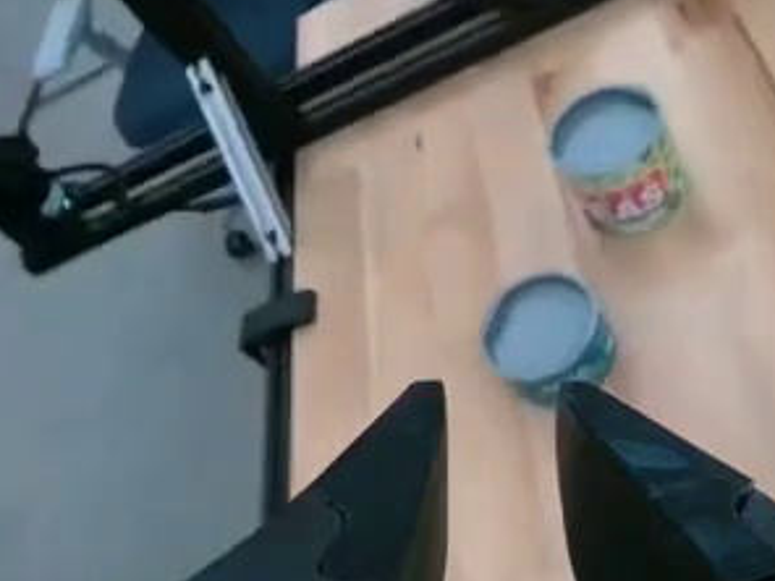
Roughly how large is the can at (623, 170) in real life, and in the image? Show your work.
Physical size ≈ 8.2 cm
Edges: (586, 95), (652, 228)
Size in the image = sqrt((652 - 586)^2 + (228 - 95)^2) = 148 px
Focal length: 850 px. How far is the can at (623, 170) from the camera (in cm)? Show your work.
Depth = focal length * physical size / size in the image = 850 * 8.2 / 148 = 47.1 cm
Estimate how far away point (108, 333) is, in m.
1.975
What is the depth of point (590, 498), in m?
0.094
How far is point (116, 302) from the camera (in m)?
2.037
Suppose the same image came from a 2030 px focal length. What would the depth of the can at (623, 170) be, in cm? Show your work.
Depth = focal length * physical size / size in the image = 2030 * 8.2 / 148 = 112.5 cm
